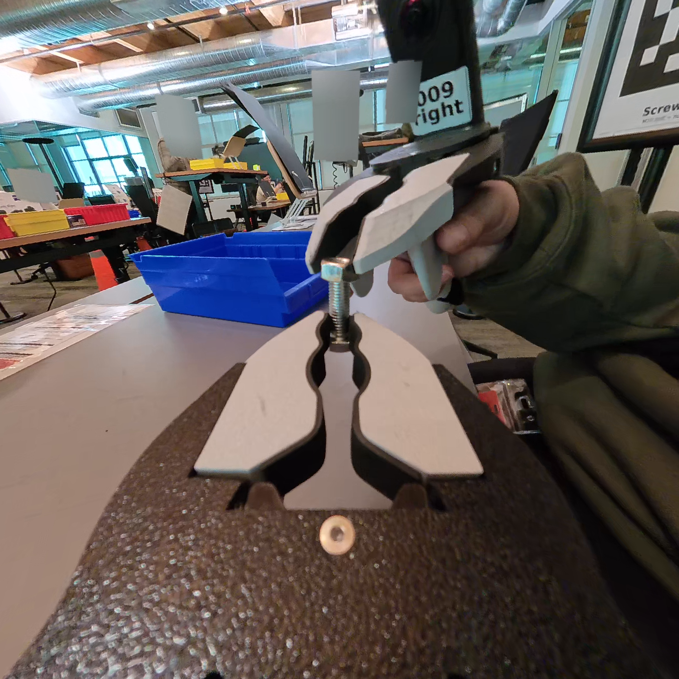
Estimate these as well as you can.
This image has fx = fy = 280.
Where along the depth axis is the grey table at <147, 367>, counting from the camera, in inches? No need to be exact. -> 14 inches.
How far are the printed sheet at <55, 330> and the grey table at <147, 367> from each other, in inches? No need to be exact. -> 11 inches.
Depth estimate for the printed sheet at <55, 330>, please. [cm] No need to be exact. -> 47 centimetres.
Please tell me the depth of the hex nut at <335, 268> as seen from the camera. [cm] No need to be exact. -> 11 centimetres.
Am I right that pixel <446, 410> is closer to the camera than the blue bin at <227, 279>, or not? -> Yes.
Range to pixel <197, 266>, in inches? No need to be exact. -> 16 inches.
